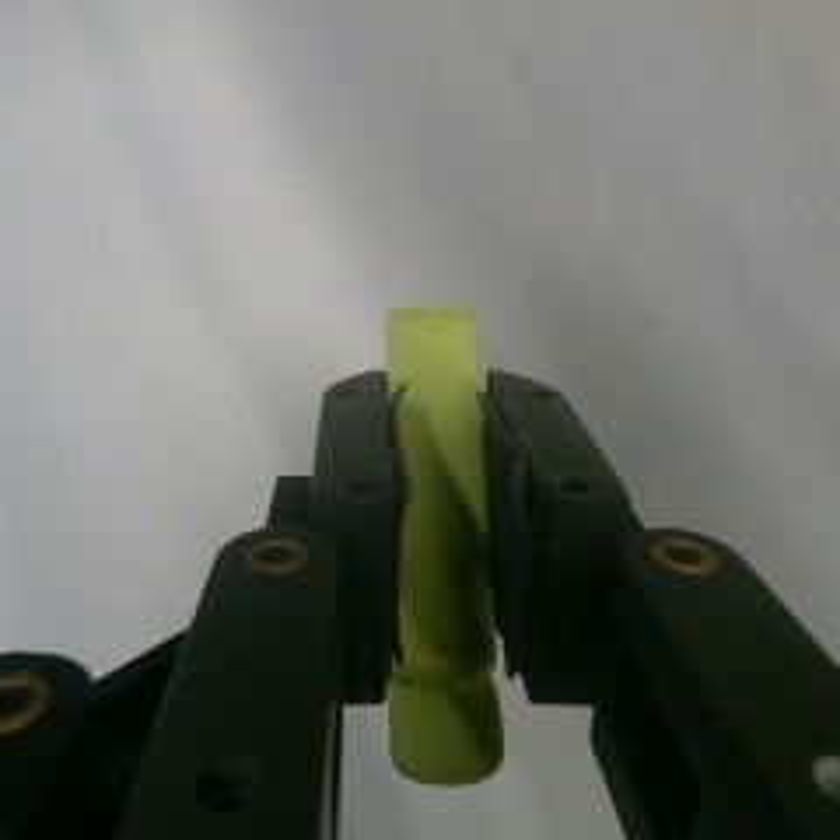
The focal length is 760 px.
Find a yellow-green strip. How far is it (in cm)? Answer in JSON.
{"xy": [442, 526], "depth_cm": 8.8}
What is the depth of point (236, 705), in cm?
5.3
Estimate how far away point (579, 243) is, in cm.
16.4
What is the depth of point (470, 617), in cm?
8.5
